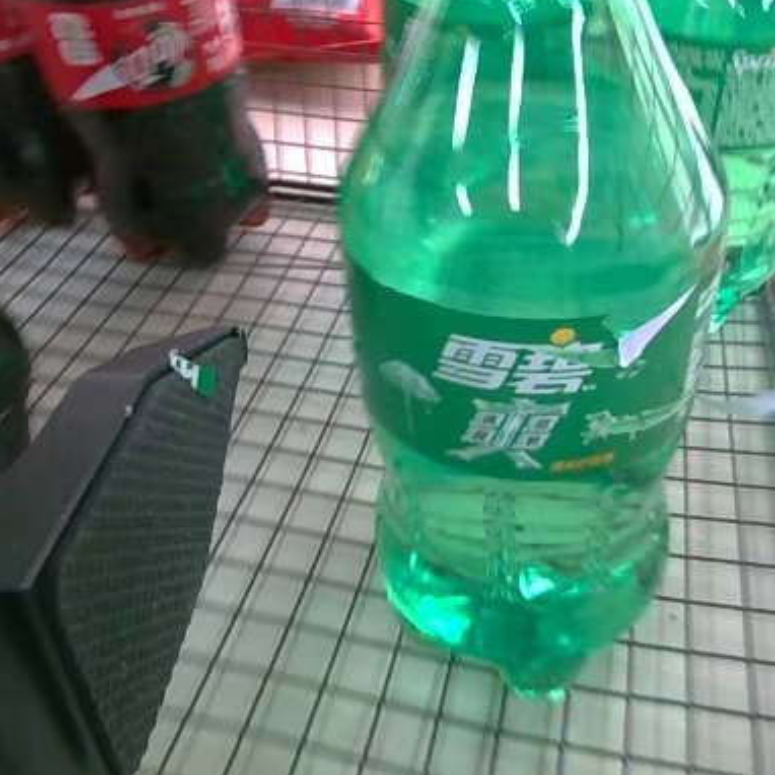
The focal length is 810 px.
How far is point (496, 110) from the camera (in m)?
0.107
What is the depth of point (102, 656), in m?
0.061
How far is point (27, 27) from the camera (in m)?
0.238
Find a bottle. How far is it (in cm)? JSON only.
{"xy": [494, 398], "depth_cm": 12.0}
